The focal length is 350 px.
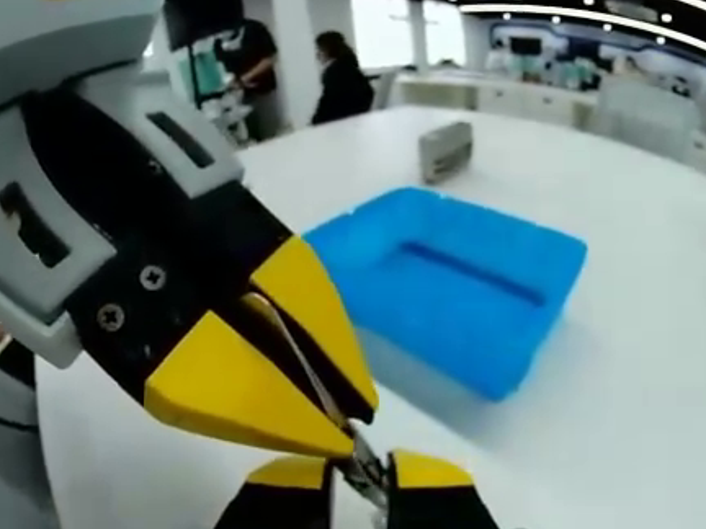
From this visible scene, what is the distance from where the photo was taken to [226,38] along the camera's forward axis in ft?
5.78

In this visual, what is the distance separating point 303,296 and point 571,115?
2583 millimetres

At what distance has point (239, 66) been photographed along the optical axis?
187.8cm

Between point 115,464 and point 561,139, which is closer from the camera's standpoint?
point 115,464

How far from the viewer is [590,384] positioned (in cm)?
16.6

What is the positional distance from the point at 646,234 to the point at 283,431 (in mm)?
439

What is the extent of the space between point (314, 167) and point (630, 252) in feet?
1.61

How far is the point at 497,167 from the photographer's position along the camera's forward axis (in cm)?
50.3

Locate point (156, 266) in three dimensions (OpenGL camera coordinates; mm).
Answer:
(-41, 0, -64)

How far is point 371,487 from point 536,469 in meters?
0.10

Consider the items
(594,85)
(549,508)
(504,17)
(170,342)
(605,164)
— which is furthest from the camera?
(504,17)

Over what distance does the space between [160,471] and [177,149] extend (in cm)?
17.4

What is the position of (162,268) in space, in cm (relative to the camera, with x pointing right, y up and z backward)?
(-4.0, -0.1, -6.5)

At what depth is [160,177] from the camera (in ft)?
0.24

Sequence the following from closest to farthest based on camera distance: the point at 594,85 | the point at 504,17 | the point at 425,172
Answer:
1. the point at 425,172
2. the point at 594,85
3. the point at 504,17

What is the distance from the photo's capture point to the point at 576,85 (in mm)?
3508

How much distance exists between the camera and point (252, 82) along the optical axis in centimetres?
199.6

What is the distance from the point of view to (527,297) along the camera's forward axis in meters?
0.24

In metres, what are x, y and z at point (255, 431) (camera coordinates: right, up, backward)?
(-0.019, -0.033, -0.060)

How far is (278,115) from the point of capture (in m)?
2.29

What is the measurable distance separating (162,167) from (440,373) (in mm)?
181

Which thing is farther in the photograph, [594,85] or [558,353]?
[594,85]
